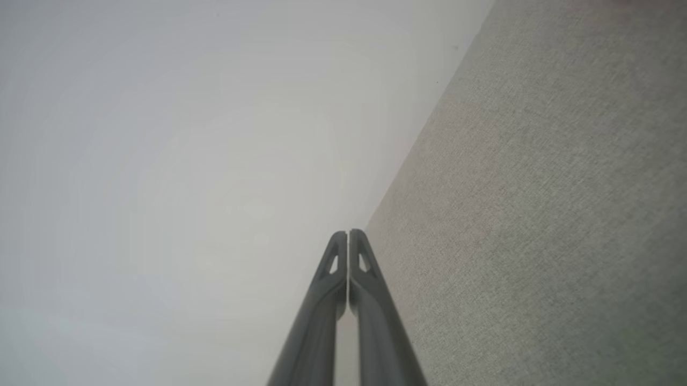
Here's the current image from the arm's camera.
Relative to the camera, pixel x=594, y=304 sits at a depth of 0.128 meters.
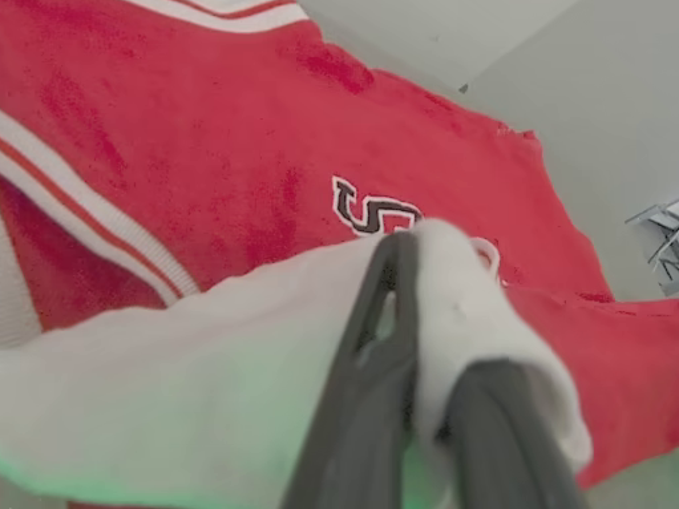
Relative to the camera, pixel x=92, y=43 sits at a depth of 0.241 meters.
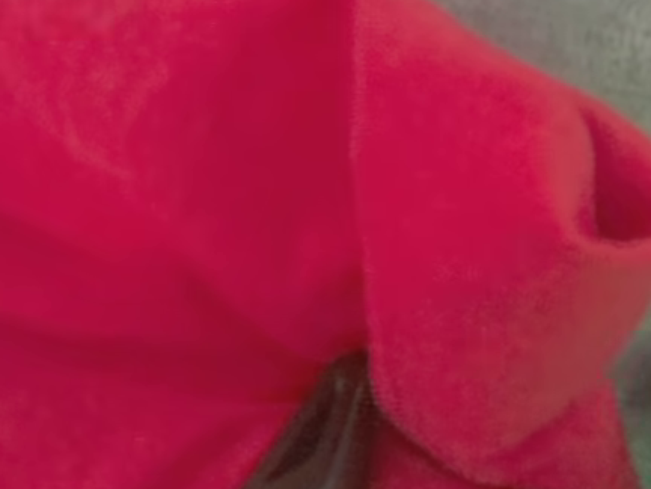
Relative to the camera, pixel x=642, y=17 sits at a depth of 0.083 meters.
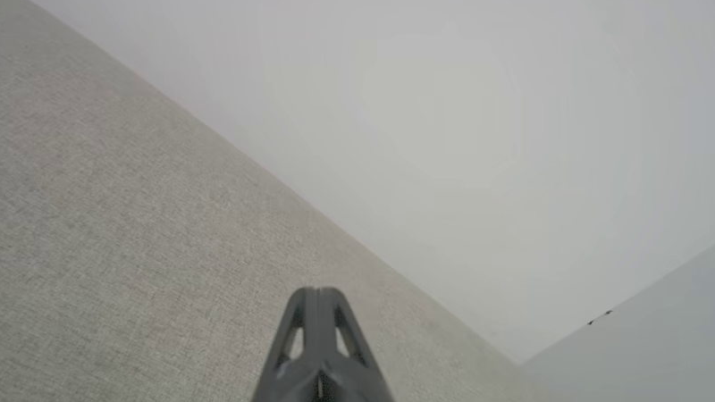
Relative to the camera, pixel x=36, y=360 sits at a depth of 0.165 meters.
